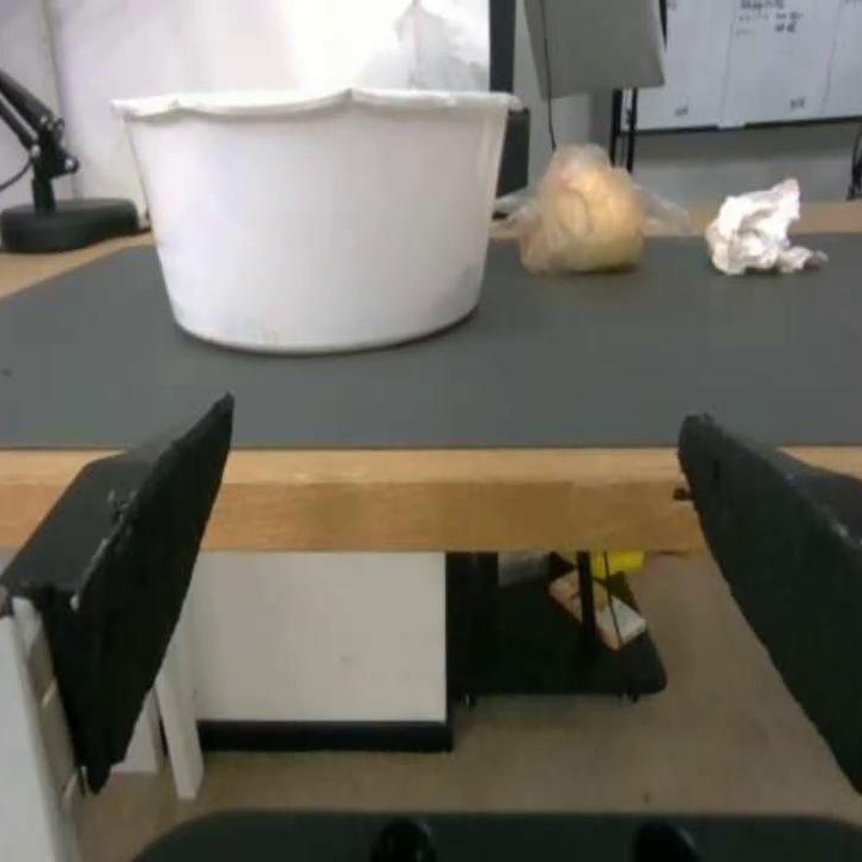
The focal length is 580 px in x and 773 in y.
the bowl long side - 18.4 centimetres
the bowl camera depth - 27.2 centimetres
